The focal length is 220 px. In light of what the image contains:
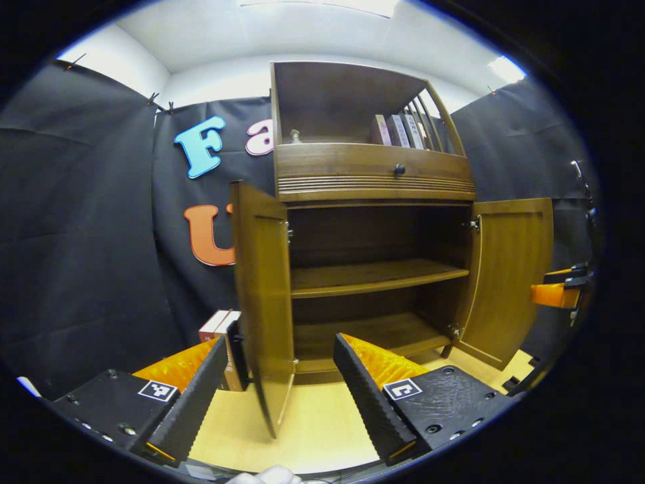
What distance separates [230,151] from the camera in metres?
0.792

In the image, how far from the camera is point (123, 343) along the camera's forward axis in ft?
1.277

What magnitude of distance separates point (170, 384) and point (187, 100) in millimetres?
1341

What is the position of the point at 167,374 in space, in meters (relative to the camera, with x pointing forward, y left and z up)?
(0.067, 0.074, -0.078)

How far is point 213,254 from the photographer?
78.9 cm

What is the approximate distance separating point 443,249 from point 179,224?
3.295 feet

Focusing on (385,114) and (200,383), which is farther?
(385,114)

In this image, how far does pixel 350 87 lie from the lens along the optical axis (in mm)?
560

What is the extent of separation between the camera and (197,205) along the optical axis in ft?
2.506

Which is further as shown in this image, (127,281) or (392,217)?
(392,217)

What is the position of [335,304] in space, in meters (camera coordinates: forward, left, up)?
(0.786, -0.056, -0.266)

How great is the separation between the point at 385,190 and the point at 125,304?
852 mm

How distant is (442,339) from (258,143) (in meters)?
1.117

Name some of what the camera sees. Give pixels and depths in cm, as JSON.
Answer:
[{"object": "books", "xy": [218, 327], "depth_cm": 42.2}, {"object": "brown wooden shoe cabinet", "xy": [375, 181], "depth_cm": 44.4}, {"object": "dark knob", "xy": [400, 169], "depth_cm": 43.8}]

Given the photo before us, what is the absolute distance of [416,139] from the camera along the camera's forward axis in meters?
0.645

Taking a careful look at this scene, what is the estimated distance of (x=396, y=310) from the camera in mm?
833

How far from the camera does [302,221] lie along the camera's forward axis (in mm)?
745

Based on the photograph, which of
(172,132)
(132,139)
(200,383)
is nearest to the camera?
(200,383)
